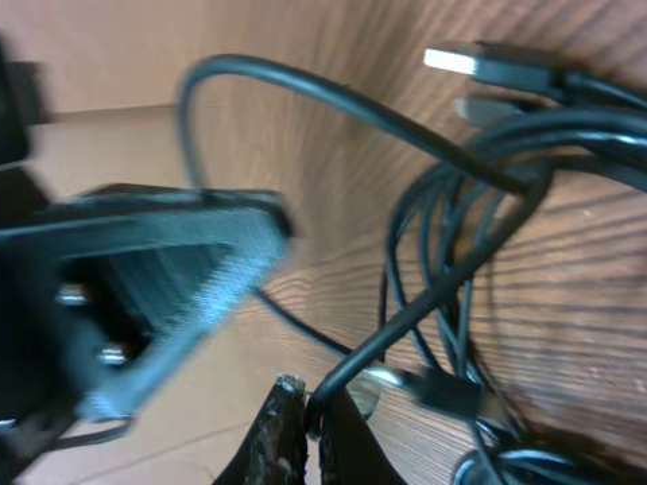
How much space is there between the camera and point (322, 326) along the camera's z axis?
345 mm

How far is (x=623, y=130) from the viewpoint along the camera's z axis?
0.311 ft

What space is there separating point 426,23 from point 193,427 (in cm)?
82.0

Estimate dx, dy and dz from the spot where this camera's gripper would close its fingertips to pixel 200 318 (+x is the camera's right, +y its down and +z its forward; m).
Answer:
(-0.034, -0.013, 0.027)

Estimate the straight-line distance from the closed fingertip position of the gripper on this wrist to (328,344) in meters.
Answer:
0.254

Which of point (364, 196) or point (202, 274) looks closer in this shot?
point (202, 274)

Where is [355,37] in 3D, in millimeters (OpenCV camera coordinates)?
(15, -100, 212)

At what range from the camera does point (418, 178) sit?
174mm

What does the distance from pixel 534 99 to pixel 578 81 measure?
0.060 feet

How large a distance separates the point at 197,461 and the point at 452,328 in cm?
77.9

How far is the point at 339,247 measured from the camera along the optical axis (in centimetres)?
28.3

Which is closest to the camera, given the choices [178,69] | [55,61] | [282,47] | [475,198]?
[475,198]

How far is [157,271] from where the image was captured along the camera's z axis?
0.125 m

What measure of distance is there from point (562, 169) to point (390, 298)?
0.128 metres

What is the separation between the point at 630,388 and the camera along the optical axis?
0.119 m

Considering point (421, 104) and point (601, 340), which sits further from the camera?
point (421, 104)

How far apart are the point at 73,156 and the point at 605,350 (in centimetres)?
91.2

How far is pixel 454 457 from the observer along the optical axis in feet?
0.681

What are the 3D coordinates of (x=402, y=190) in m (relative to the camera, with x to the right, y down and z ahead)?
(0.036, -0.024, 0.202)

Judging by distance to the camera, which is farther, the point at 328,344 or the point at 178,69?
the point at 178,69

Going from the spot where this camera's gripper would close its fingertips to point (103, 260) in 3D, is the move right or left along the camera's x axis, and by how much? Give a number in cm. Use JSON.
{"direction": "left", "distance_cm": 6.3}

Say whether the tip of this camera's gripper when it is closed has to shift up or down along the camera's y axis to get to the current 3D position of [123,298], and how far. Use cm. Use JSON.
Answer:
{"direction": "up", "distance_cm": 1.8}

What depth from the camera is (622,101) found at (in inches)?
3.98

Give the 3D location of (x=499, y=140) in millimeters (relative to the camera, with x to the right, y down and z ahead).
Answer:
(50, -29, 123)

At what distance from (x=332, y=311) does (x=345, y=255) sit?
60mm

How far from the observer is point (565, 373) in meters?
0.138

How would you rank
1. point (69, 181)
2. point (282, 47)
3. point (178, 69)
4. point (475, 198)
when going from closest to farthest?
point (475, 198)
point (282, 47)
point (178, 69)
point (69, 181)
